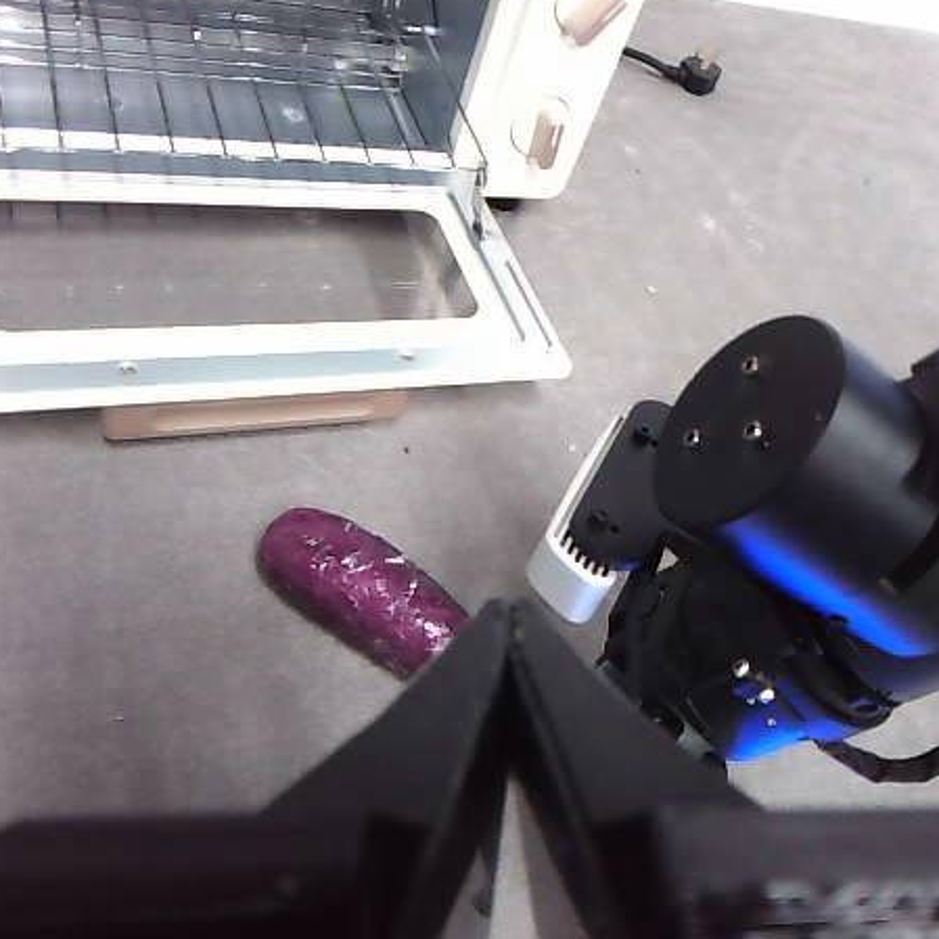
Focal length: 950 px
Q: Teleop check — nudging the hand 200 millimetres forward, would it still be short of the oven near column 534, row 21? (Y/N)
A: Y
Q: Teleop check — nudging the hand 500 millimetres forward, would it still be short of the eggplant near column 356, row 590? (Y/N)
A: N
Q: If the end effector should aim straight at the oven near column 534, row 21, what in-plane move is needed?
A: Shift 13 millimetres to the right and 100 millimetres up.
Q: Sideways, where's the eggplant near column 356, row 590 compared to the fingertips?
A: Approximately 62 millimetres to the left.
